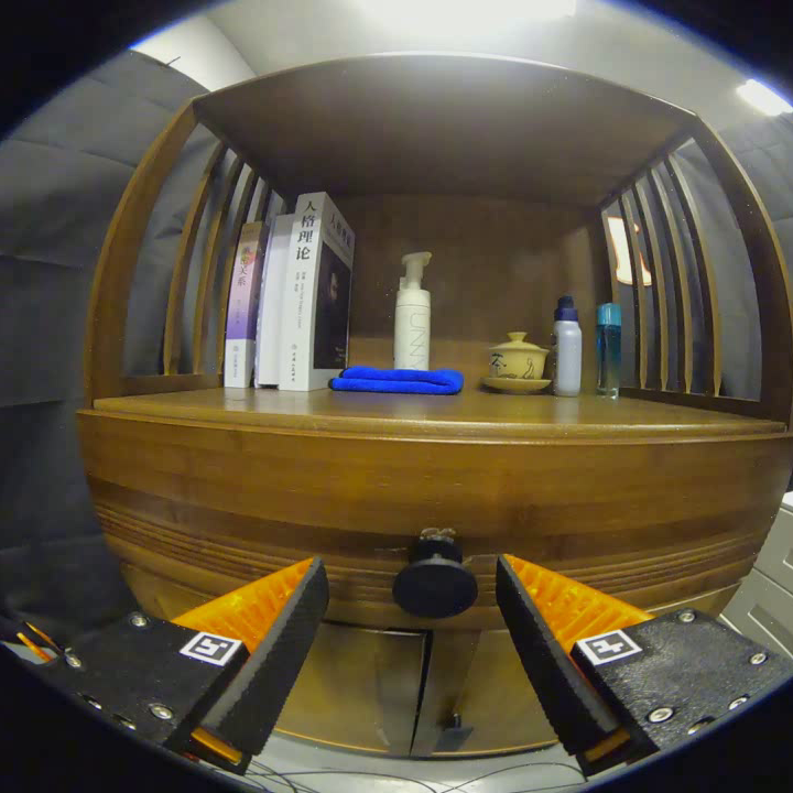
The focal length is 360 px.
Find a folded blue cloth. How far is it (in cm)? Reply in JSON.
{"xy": [398, 381], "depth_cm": 38.5}
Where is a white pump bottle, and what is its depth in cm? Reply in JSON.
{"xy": [413, 314], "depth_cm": 42.2}
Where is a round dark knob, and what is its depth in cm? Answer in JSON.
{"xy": [435, 585], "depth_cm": 13.9}
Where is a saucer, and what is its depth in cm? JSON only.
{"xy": [518, 387], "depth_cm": 41.4}
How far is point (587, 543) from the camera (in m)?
0.174
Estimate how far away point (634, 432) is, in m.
0.170
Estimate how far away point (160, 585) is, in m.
0.204
